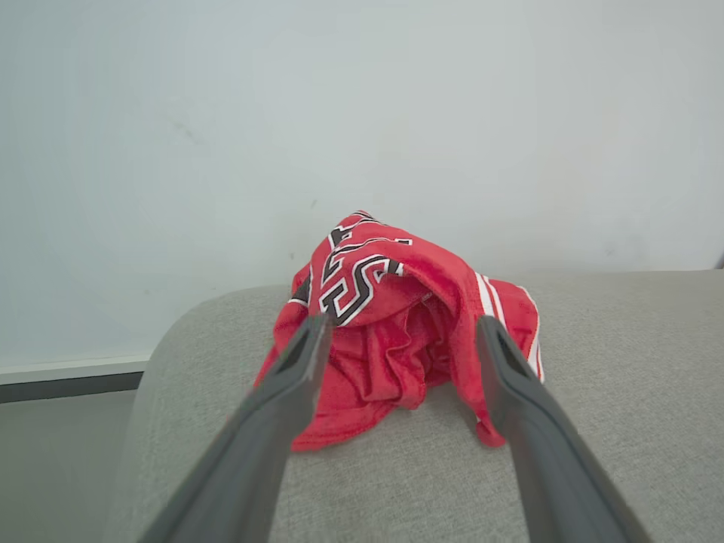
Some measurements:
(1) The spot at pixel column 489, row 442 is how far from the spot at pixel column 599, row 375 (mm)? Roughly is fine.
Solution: ~133 millimeters.
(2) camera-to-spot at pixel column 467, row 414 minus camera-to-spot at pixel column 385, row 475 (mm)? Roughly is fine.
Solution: ~34 millimeters.
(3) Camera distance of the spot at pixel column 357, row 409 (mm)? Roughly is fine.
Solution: ~209 millimeters.
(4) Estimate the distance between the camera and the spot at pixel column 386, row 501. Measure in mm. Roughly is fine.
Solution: ~182 millimeters.
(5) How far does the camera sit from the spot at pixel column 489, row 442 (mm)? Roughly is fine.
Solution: ~203 millimeters.
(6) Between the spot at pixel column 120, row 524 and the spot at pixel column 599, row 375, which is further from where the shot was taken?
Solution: The spot at pixel column 599, row 375.
